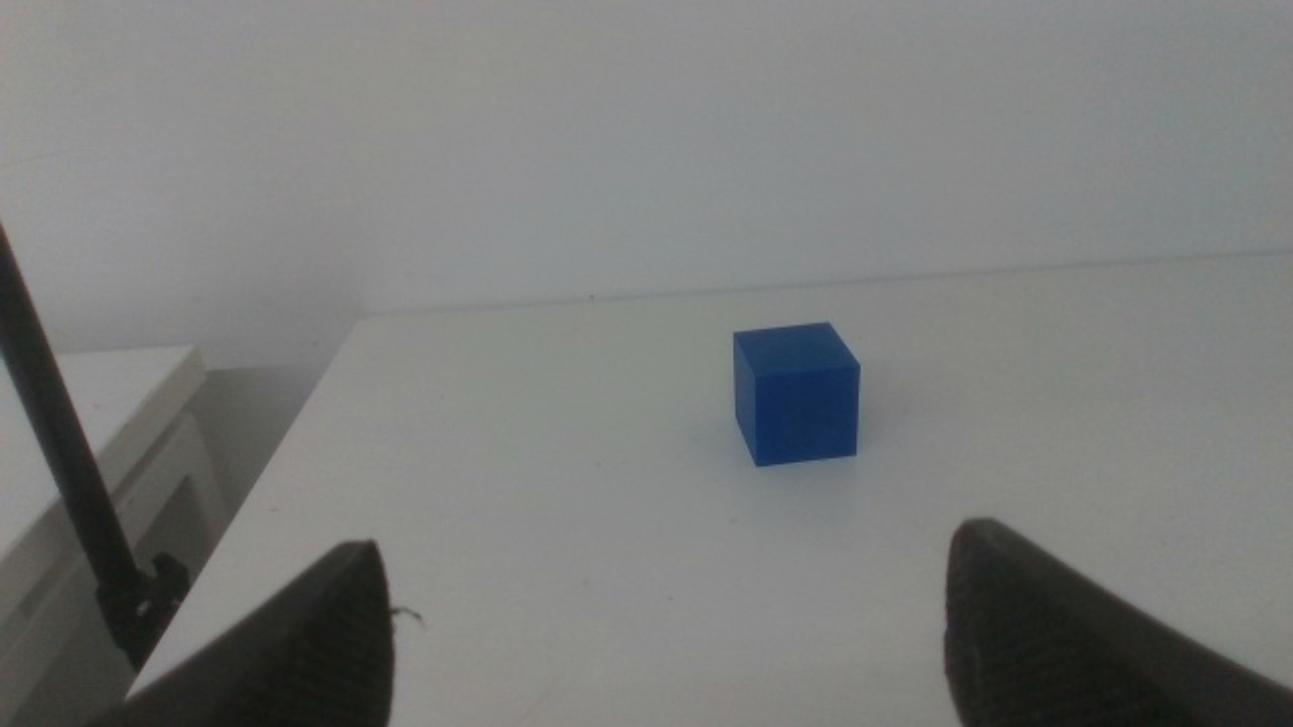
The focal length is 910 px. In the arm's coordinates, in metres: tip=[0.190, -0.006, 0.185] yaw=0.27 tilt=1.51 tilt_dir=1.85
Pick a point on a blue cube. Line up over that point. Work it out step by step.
Blue cube: at (799, 394)
Going straight down, the gripper lands: below the picture
Error right in the picture ~ 0.058 m
Error up in the picture ~ 0.283 m
Picture right, in the arm's axes = (cos(yaw), sin(yaw)) = (cos(0.27), sin(0.27)) = (0.964, 0.267)
Picture up, in the arm's axes = (-sin(yaw), cos(yaw)) = (-0.267, 0.964)
Move = error right * picture right + error up * picture up = 0.058 * (0.964, 0.267) + 0.283 * (-0.267, 0.964) = (-0.020, 0.288) m
New position = tip + move = (0.190, -0.006) + (-0.020, 0.288) = (0.170, 0.282) m
Distance to move = sqrt((-0.020)**2 + 0.288**2) = 0.289 m
Lined up before moving (within 0.02 m)? 0.289 >= 0.02, so no
